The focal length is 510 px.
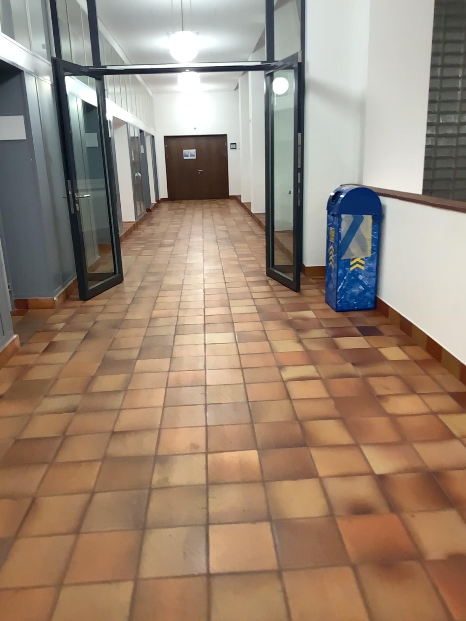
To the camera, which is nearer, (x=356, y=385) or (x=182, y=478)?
(x=182, y=478)

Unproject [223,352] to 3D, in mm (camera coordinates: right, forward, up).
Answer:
(-64, 3760, -351)

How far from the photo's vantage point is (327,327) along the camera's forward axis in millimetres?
4219

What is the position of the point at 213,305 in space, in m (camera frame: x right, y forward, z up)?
(-0.17, 4.82, -0.02)

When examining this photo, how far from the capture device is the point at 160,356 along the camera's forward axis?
3.70 metres

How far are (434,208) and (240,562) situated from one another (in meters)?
2.65

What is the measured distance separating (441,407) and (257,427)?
1052mm

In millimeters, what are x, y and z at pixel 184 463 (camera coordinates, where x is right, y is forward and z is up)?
(-223, 2414, -749)

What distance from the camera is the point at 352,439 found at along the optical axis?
258 centimetres

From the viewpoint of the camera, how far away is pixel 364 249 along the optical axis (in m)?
4.47

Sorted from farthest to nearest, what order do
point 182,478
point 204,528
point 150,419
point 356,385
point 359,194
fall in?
point 359,194
point 356,385
point 150,419
point 182,478
point 204,528

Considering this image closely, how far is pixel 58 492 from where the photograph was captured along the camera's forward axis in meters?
2.23

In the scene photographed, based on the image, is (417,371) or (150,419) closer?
(150,419)

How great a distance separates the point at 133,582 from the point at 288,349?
7.40 ft

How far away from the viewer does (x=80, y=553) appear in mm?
1874

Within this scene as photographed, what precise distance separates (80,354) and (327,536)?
244 cm

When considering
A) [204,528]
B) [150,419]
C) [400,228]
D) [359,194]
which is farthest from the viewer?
[359,194]

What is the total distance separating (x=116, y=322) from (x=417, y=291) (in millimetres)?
2482

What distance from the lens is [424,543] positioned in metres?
1.87

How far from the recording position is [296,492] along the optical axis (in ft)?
7.13

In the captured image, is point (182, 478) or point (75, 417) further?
point (75, 417)

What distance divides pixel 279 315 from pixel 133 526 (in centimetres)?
277

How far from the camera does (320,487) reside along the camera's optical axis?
2203 millimetres
